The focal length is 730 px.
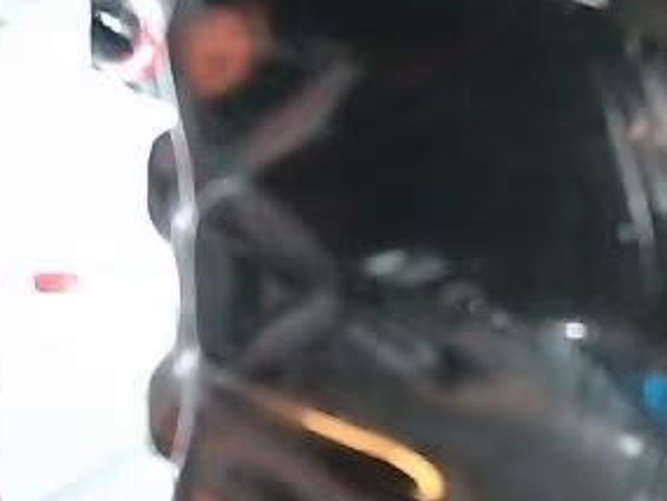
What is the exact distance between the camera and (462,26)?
11.2 cm

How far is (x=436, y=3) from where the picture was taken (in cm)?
10.9

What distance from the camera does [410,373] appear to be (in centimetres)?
11.5

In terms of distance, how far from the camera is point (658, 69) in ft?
0.317

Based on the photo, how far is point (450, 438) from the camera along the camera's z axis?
113 mm

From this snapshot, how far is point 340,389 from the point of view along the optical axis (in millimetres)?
118
